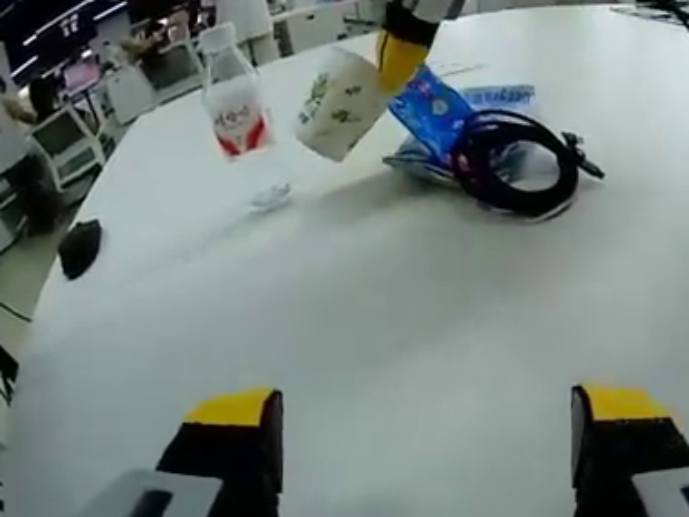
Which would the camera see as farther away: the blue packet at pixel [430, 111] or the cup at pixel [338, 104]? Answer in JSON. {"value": "blue packet"}
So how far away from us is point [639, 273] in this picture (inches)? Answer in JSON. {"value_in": 7.7}
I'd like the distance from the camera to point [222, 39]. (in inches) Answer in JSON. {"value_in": 10.6}
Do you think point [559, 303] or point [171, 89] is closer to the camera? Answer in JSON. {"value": "point [559, 303]"}
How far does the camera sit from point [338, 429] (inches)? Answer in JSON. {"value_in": 7.4}
